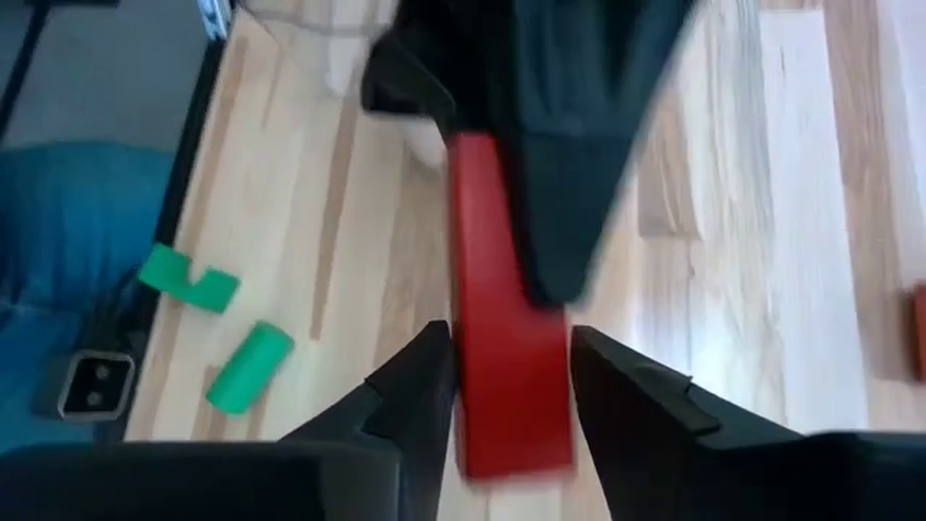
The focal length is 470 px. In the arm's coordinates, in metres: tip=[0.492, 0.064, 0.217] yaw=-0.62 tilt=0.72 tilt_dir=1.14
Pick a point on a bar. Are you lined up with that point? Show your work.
Bar: pixel (505, 348)
Spot straight below the gripper: (514, 344)
Gap right in the image ≈ -0.002 m
Gap up in the image ≈ -0.001 m
Image right, in the arm's axes = (cos(yaw), sin(yaw)) = (cos(-0.62), sin(-0.62)) = (0.814, -0.581)
Image up, in the arm's axes = (-sin(yaw), cos(yaw)) = (0.581, 0.814)
Move = gap right × image right + gap up × image up = -0.002 × (0.814, -0.581) + (-0.001) × (0.581, 0.814) = (-0.002, 0.000) m
Goal = tip + move = (0.492, 0.064) + (-0.002, 0.000) = (0.490, 0.064) m
Distance to move = √((-0.002)² + 0.000²) = 0.002 m
Lined up (within 0.02 m)? 0.002 < 0.02, so yes
